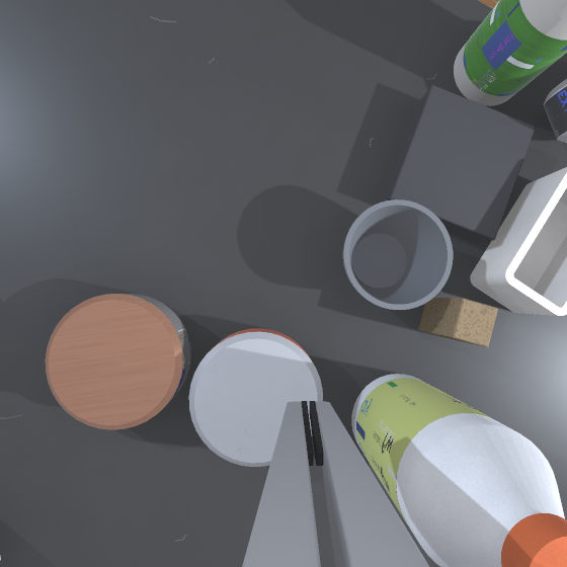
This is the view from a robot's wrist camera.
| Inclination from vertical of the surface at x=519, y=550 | 0° |
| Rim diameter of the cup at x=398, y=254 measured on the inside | 2.4 inches |
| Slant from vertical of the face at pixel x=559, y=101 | 5° |
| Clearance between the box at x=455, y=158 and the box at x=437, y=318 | 1.9 inches |
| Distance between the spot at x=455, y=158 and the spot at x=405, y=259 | 3.0 inches |
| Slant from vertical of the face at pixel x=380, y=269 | 90° |
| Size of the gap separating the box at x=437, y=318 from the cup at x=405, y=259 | 0.4 inches |
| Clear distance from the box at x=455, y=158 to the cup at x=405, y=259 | 0.4 inches |
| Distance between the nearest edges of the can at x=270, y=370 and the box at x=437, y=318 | 3.2 inches |
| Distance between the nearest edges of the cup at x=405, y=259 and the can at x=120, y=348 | 4.4 inches |
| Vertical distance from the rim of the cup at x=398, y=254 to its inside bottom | 1.6 inches |
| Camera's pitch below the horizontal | 87° |
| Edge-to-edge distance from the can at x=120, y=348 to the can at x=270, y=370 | 0.3 inches |
